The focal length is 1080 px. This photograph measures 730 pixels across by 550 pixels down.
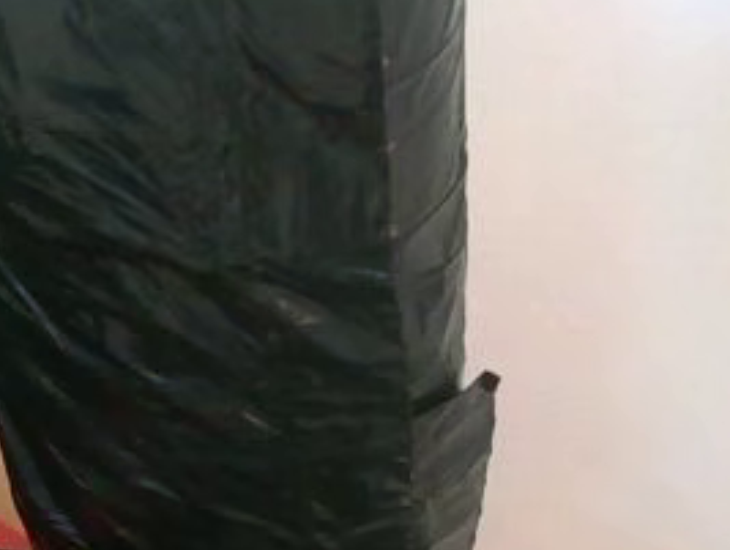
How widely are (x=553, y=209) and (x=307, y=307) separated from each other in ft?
0.56

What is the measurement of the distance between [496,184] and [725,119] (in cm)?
4.9

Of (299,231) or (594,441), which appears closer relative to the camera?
(299,231)

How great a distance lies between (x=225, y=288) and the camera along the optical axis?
0.271 feet

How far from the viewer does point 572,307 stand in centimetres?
25.1

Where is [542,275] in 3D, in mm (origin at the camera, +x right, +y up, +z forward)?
(40, -1, 253)

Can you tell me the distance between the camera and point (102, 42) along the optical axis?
0.07 m

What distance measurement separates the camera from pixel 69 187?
79 millimetres

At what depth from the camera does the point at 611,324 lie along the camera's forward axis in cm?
24.9

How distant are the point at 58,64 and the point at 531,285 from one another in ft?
0.62

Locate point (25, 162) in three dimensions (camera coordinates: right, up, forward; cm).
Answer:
(-2.5, 0.8, 7.9)

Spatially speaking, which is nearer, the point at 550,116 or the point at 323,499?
the point at 323,499

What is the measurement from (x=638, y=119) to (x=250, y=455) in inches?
6.54

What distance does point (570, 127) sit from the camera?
243 mm

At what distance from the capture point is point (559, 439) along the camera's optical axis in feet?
0.85

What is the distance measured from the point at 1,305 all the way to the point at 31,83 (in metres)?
0.02

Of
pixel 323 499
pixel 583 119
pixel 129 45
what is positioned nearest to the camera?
pixel 129 45

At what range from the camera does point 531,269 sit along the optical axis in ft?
0.83

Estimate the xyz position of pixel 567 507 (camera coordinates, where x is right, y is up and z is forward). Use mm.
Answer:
(49, -56, 262)

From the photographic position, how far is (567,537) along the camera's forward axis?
0.26m

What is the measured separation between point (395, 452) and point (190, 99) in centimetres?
3.5

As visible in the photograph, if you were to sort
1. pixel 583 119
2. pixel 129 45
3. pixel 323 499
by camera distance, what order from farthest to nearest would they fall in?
pixel 583 119 → pixel 323 499 → pixel 129 45

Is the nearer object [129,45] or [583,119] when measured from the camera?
[129,45]
